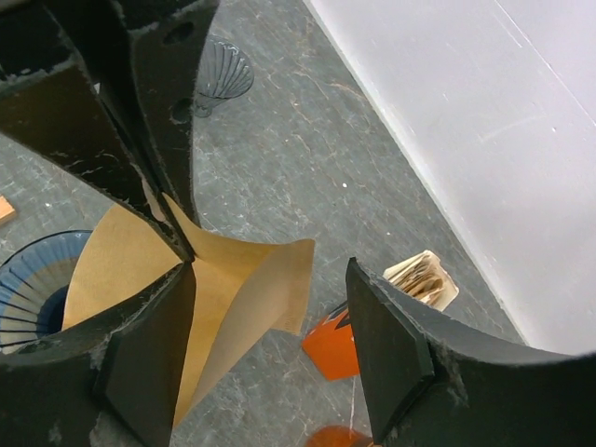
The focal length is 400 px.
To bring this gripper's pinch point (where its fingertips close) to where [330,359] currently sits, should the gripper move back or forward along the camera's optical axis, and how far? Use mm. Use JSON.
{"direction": "forward", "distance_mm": 293}

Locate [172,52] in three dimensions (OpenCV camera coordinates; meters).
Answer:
(-0.028, -0.038, 0.088)

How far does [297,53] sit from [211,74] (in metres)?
0.222

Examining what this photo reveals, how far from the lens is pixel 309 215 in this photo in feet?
1.872

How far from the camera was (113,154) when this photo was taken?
0.347 ft

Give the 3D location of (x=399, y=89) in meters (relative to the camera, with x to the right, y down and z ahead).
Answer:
(0.175, -0.231, 0.706)

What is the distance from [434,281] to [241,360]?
9.13 inches

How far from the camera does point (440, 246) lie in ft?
2.112

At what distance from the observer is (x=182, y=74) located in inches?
3.88

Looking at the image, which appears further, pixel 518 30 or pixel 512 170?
pixel 512 170

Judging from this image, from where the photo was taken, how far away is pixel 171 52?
88mm

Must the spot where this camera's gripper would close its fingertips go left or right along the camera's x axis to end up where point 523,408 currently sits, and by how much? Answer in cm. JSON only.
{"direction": "right", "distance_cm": 3.8}

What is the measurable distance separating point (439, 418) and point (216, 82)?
0.552 metres

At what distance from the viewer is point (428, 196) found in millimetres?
683

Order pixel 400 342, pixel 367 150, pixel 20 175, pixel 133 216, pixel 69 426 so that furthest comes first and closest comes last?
1. pixel 367 150
2. pixel 20 175
3. pixel 133 216
4. pixel 400 342
5. pixel 69 426

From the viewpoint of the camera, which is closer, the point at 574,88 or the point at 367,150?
the point at 574,88

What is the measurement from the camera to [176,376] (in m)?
0.117

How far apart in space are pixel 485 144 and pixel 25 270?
607 mm

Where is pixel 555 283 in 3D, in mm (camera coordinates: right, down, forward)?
(368, 86, 594)

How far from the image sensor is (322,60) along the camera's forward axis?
28.69 inches

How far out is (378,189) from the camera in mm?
644

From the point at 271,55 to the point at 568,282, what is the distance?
570mm

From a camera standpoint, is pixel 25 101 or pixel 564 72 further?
pixel 564 72

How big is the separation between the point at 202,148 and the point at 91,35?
1.548 feet

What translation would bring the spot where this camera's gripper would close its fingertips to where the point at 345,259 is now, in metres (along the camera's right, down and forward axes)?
(0.075, 0.032, 0.413)

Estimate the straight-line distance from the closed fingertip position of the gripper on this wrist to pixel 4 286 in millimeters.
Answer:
180

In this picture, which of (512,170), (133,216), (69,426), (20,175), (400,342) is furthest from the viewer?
(512,170)
